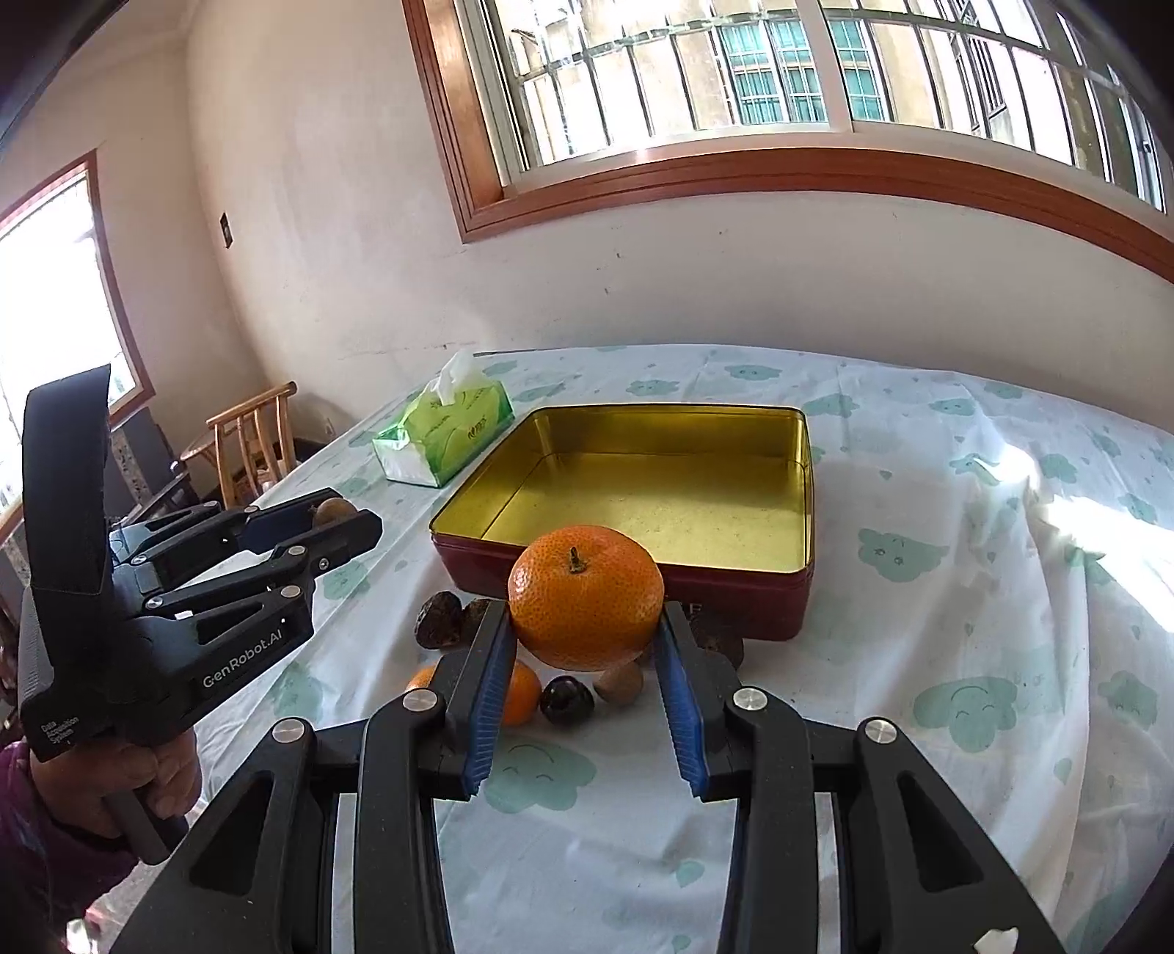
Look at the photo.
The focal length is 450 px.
Query: Measure how far the small dark round fruit at column 569, row 704 and the large orange at column 585, row 588 are from each other.
A: 23.5 centimetres B: 45.3 centimetres C: 12.2 centimetres D: 87.3 centimetres
Result: C
Query: I'm about to grab the large orange at column 585, row 588. How wide is it?
A: 6.6 centimetres B: 2.3 centimetres C: 3.9 centimetres D: 1.3 centimetres
Result: C
